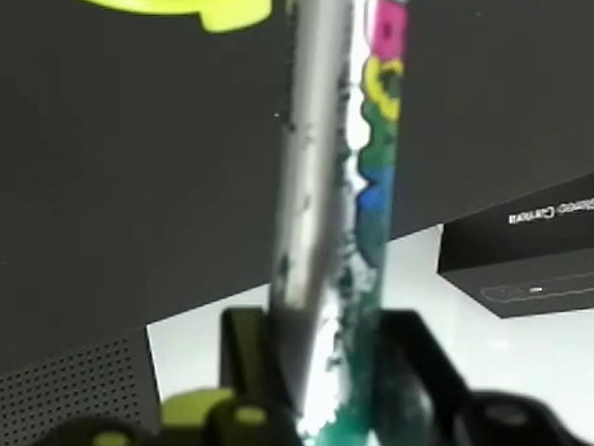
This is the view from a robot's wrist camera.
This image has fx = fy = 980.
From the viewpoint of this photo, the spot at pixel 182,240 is 18.1 in away.
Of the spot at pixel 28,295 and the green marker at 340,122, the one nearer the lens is the green marker at 340,122.
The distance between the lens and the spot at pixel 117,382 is 37.8 in.
